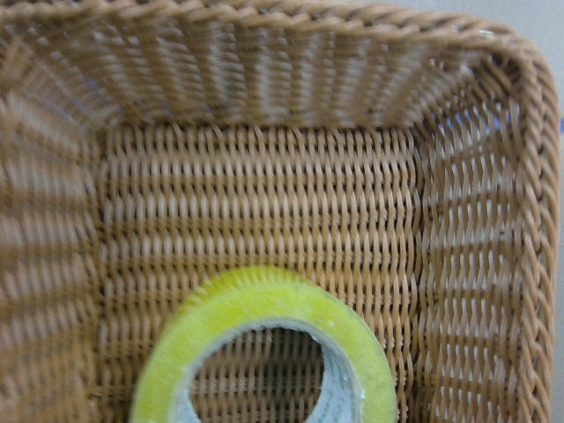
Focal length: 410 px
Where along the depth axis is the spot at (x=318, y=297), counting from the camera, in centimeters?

18.9 cm, roughly.

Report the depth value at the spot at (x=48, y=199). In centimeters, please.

Its depth is about 18.1 cm.

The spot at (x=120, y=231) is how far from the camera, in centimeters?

Around 21.2 cm.

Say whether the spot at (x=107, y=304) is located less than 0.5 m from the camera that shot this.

yes

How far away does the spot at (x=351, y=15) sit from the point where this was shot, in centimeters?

The spot at (x=351, y=15) sits about 16.6 cm away.

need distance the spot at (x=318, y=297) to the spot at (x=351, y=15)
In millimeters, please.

121 mm

